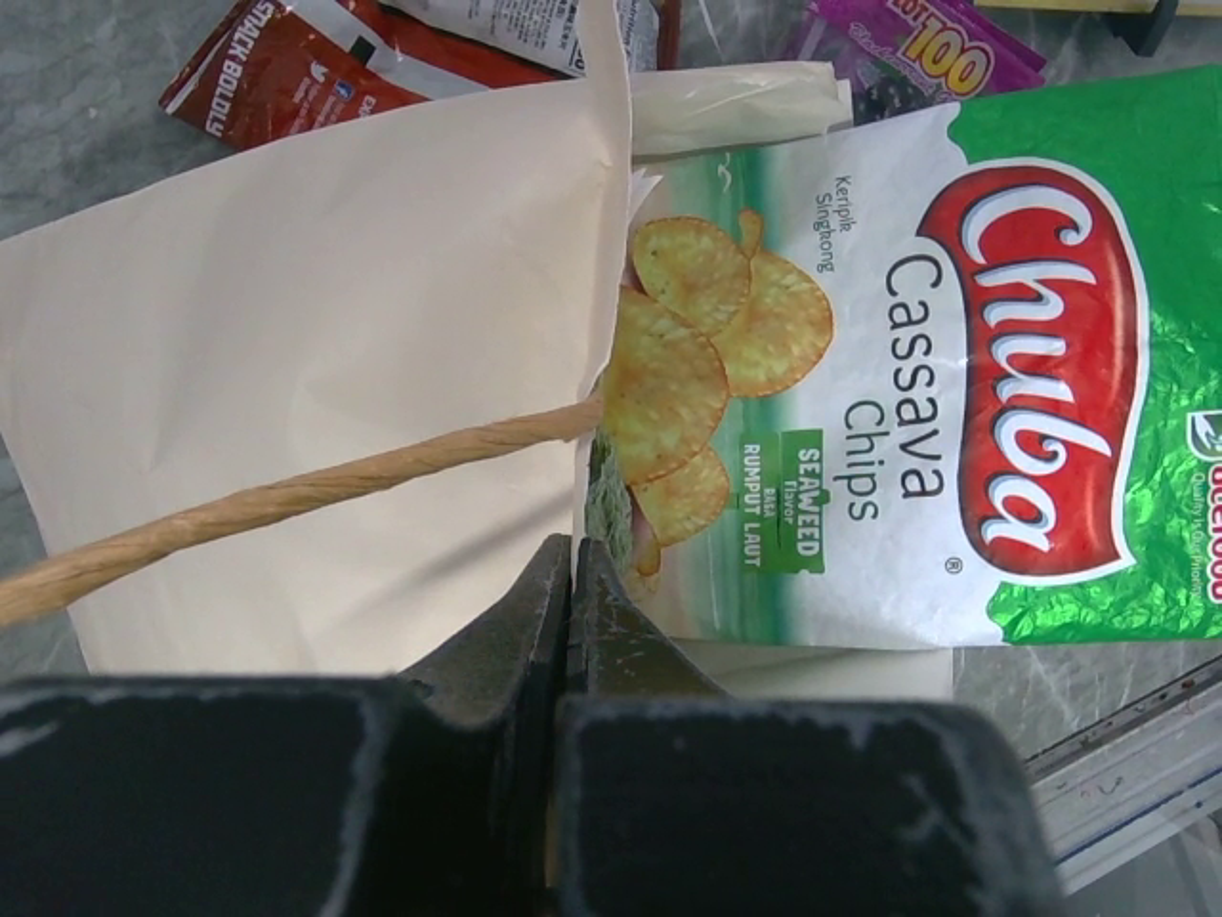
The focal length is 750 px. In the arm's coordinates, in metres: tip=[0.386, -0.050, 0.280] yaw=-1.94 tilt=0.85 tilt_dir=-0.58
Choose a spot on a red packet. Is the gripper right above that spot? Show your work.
Red packet: pixel (287, 65)
Spot straight below the gripper: (507, 476)
Gap right in the picture: about -0.103 m
Gap up in the picture: about 0.194 m
Picture right, in the arm's axes = (cos(yaw), sin(yaw)) = (cos(-1.94), sin(-1.94)) = (-0.361, -0.933)
Picture up, in the arm's axes = (-sin(yaw), cos(yaw)) = (0.933, -0.361)
Move = gap right * picture right + gap up * picture up = -0.103 * (-0.361, -0.933) + 0.194 * (0.933, -0.361) = (0.218, 0.026) m
Target = tip + move = (0.386, -0.050) + (0.218, 0.026) = (0.604, -0.024) m
Length of the move = sqrt(0.218^2 + 0.026^2) = 0.220 m
Lined up (within 0.02 m)? 0.220 >= 0.02, so no
